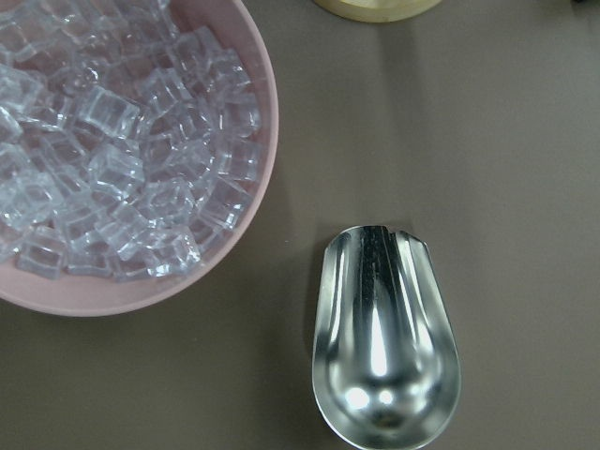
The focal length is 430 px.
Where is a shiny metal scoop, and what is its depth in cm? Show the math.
Pixel: (386, 369)
Opposite edges: (315, 337), (453, 337)
Size in pixels = 453 - 315 = 138 px
Physical size ~ 9.7 cm
Depth = focal length * physical size / size in pixels = 430 * 9.7 / 138 = 30.2 cm
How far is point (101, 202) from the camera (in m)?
0.284
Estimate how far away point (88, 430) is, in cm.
33.2
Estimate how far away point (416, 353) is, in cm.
30.8
